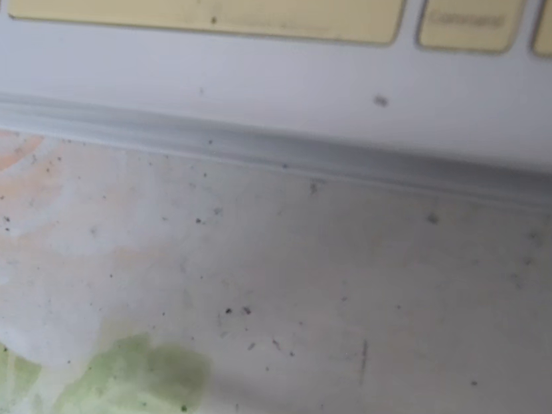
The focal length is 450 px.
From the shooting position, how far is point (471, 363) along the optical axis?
107 millimetres

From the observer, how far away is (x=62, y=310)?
12.3 centimetres

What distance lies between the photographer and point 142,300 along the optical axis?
12.0 centimetres

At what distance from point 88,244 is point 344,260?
71 mm

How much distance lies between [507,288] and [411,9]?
0.06m

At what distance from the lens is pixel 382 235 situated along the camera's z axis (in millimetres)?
112

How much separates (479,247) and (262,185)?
0.05 meters

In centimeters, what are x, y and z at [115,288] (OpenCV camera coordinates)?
(-4.7, 2.2, 12.1)

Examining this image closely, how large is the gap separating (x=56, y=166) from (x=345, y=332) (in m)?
0.09

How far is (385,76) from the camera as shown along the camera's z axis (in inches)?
3.51

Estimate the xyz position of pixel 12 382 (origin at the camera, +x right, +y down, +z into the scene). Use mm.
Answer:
(-85, 52, 125)

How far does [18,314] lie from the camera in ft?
0.41

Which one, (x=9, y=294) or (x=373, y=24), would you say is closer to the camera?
(x=373, y=24)

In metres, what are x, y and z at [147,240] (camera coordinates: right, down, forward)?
(-0.036, 0.009, 0.120)

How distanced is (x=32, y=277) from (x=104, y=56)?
0.07 meters

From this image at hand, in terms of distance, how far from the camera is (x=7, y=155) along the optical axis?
0.421ft

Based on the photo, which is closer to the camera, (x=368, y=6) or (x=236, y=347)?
(x=368, y=6)

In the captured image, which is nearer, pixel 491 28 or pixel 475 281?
pixel 491 28

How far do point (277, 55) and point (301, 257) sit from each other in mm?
45

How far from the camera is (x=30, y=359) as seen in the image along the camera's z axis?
124 millimetres

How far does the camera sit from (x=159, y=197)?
12.0 centimetres
